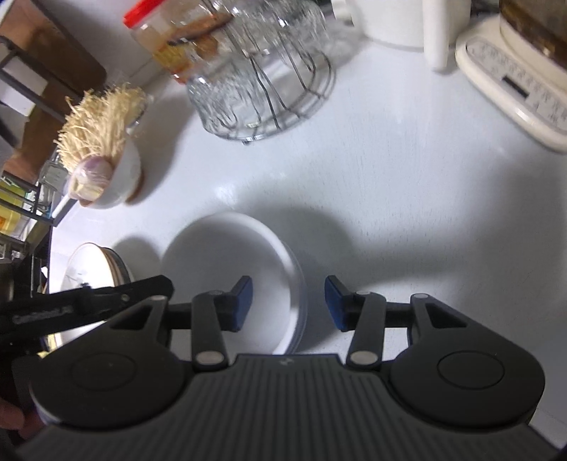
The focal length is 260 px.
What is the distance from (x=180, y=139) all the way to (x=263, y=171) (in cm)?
15.2

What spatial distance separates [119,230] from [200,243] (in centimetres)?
22.6

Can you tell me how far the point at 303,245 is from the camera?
0.22 metres

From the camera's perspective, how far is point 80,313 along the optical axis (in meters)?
0.10

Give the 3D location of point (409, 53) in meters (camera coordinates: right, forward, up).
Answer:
(0.144, 0.240, 0.194)

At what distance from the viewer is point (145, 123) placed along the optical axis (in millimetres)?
380

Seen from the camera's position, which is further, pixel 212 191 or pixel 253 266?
pixel 212 191

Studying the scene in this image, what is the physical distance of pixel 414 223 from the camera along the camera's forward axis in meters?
0.19

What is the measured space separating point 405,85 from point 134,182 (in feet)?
1.11

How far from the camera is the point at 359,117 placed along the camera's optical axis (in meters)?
0.24

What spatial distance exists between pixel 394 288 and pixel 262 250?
0.332 ft

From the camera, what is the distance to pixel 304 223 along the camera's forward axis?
222mm

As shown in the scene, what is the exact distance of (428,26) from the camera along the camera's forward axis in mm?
160

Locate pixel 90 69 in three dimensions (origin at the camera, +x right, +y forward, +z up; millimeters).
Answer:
(-332, 297, 251)

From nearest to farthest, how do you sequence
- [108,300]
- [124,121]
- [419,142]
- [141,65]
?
[108,300]
[419,142]
[124,121]
[141,65]

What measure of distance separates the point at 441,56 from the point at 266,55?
0.559 feet

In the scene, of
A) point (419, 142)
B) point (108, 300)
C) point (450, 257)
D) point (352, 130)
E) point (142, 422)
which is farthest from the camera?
point (352, 130)

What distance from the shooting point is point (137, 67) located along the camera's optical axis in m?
0.39

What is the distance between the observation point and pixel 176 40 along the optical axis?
0.16m

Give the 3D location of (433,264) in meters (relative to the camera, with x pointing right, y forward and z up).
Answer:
(0.111, 0.173, -0.035)

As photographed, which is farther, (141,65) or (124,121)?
(141,65)

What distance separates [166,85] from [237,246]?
15.30 inches

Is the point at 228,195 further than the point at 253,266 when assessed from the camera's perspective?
Yes
